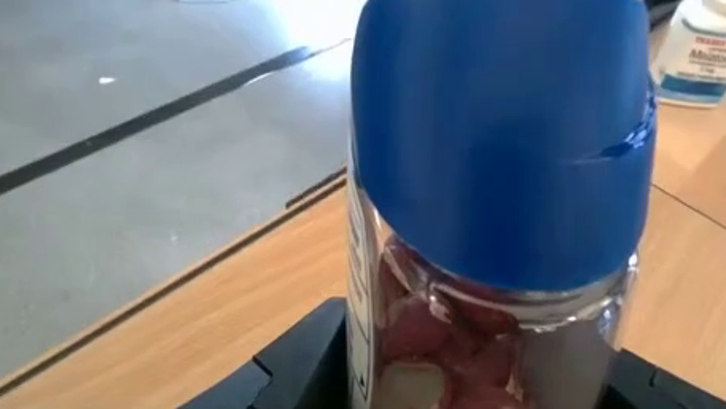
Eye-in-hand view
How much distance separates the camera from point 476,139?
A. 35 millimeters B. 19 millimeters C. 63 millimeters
C

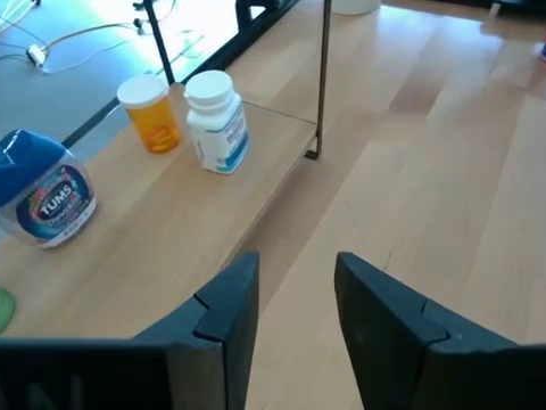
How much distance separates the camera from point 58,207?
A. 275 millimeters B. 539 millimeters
A

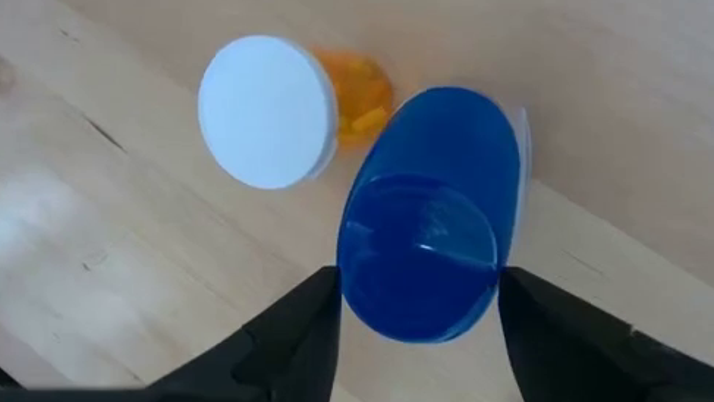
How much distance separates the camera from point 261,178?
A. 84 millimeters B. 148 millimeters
B

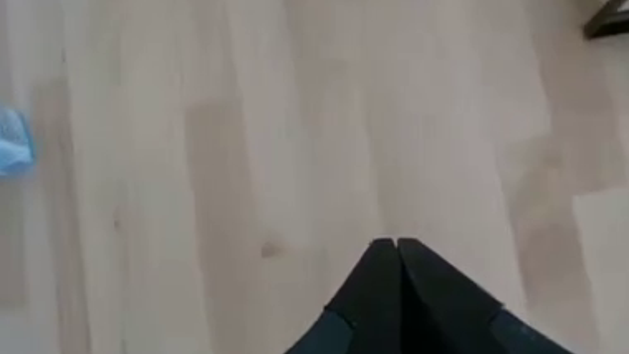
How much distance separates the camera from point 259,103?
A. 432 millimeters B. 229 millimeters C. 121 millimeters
A

